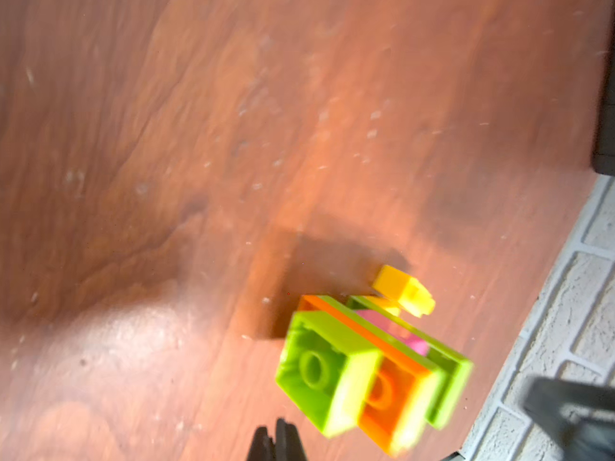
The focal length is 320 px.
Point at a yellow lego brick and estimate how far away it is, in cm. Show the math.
Position in the image: (396, 285)
Edge pixels: (378, 274), (433, 308)
Size in pixels = √((433 - 378)² + (308 - 274)²) = 65 px
Real size ≈ 3.7 cm
Distance = focal length × real size / size in pixels = 320 × 3.7 / 65 = 18.2 cm
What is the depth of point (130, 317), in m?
0.107
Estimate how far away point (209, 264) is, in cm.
11.8
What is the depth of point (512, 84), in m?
0.209
